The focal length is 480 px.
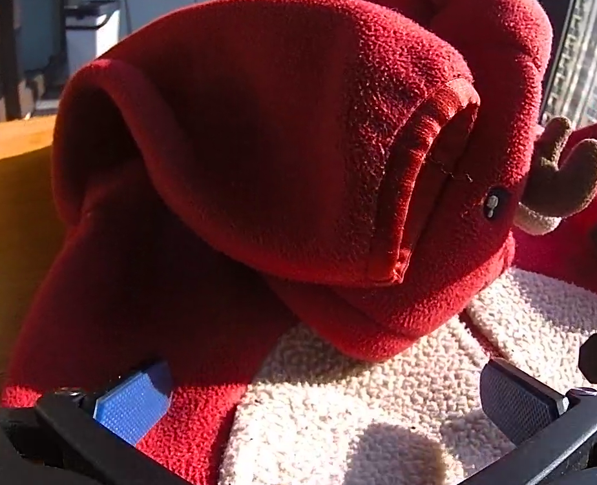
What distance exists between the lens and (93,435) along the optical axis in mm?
77

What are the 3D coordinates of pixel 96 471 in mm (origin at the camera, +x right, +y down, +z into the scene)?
(-34, 38, 69)

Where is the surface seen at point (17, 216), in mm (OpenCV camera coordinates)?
(-156, -15, 236)

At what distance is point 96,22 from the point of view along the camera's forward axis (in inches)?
60.74

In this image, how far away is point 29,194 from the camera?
0.26 meters

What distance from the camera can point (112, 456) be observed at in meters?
0.07

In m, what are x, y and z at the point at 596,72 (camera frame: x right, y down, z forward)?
(0.788, -0.456, 1.060)

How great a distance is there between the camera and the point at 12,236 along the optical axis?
22.1 cm

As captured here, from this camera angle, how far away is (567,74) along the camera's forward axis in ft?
3.81

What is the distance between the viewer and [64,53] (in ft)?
5.87

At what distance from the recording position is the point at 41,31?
1862 mm

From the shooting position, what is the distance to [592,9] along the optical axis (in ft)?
3.35
